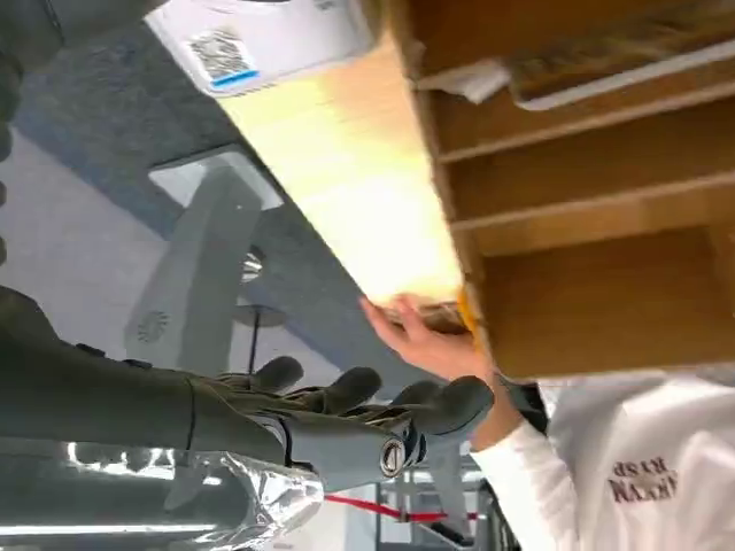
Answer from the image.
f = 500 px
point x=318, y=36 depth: 19cm
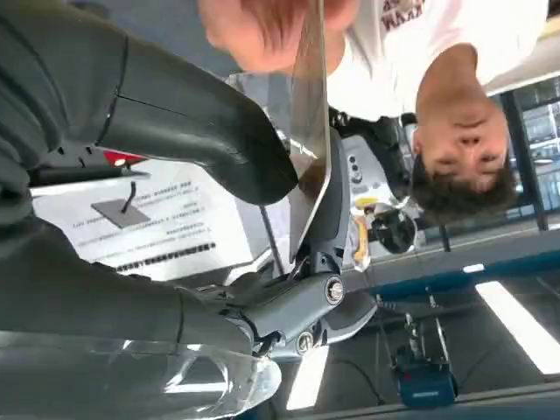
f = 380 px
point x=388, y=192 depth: 175cm
